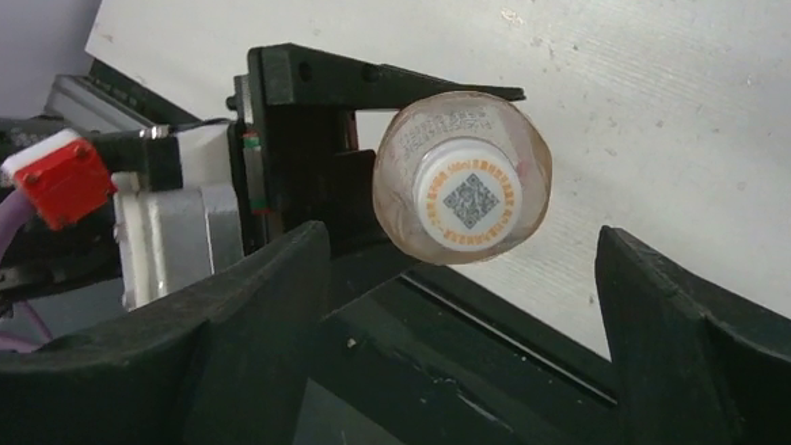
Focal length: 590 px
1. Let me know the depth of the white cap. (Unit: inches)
~6.3 in
